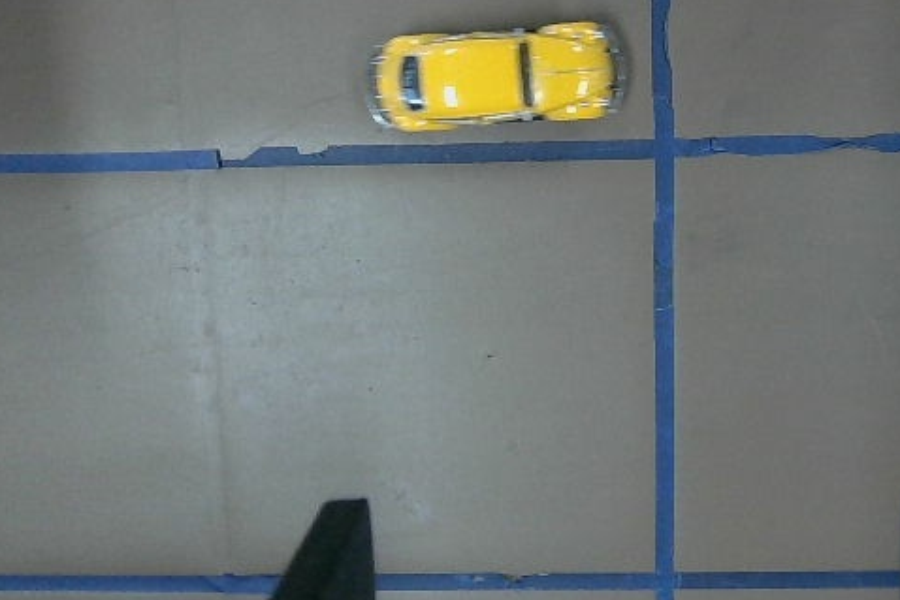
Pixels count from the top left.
Q1. Do we move right or left to line up with the yellow beetle car?
A1. left

Q2. How far forward is the yellow beetle car, measured from the fingertips along where the gripper points?
A2. 27.9 centimeters or so.

Q3. To aim at the yellow beetle car, must I shift up or down in what my camera sees?
A3. Up, as the camera sees it.

